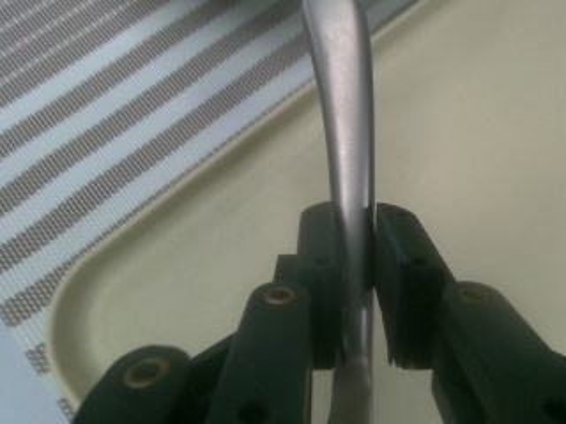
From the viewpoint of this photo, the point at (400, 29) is 0.175 metres away.
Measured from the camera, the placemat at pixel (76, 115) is 0.182 metres away.
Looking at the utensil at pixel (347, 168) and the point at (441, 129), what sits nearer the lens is the utensil at pixel (347, 168).
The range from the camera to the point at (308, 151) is 0.169 metres.
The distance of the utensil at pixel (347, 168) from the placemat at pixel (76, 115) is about 0.146 metres.
